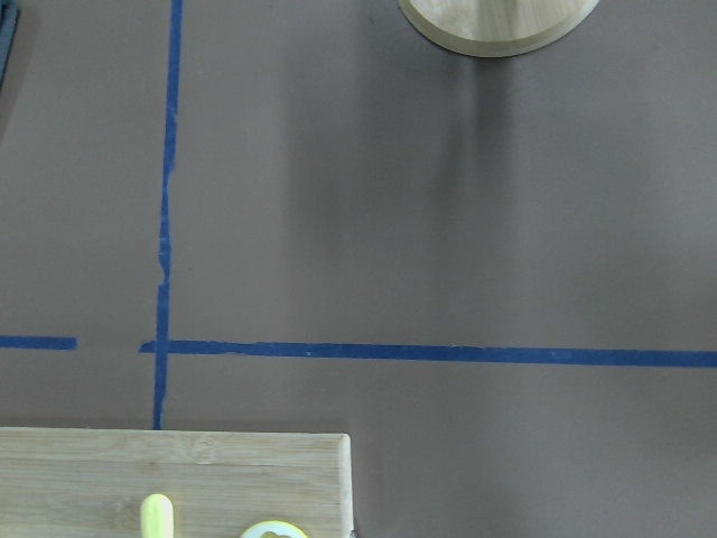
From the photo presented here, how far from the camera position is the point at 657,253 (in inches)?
12.83

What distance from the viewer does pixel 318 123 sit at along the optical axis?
37.5 cm

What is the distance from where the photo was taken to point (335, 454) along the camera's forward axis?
0.34 meters

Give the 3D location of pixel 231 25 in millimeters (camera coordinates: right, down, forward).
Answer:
(-98, -185, 395)

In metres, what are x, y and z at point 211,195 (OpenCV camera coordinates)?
(-0.111, -0.054, 0.387)

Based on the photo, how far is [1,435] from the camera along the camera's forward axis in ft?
1.27

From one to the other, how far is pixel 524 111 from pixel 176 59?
0.27 metres

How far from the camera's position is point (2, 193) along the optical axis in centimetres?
42.3

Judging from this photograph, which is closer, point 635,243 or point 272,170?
point 635,243

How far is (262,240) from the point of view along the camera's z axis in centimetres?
37.7

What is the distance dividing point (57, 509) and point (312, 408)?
200 millimetres

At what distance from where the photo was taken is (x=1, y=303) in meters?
0.42

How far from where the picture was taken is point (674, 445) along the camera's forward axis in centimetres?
31.6

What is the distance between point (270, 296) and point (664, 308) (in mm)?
259

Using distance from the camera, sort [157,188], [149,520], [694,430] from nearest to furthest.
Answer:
1. [694,430]
2. [149,520]
3. [157,188]

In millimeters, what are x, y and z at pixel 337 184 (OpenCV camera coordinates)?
(-16, -59, 369)

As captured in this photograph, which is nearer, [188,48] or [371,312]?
[371,312]

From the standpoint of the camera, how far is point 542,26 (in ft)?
1.12

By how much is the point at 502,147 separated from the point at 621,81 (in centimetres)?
8.6

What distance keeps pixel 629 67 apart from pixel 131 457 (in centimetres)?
42.9

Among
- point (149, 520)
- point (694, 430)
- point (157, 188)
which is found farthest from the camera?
point (157, 188)

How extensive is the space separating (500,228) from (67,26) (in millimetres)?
383

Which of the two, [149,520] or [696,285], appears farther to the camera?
[149,520]
